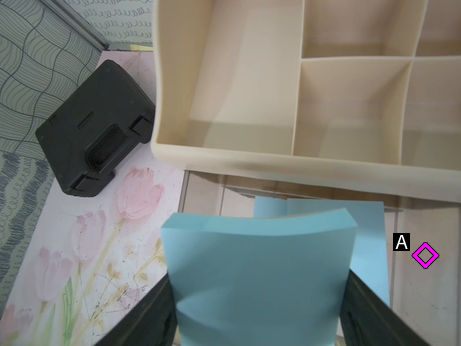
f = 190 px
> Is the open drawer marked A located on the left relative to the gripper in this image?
No.
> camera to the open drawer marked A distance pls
0.293 m.
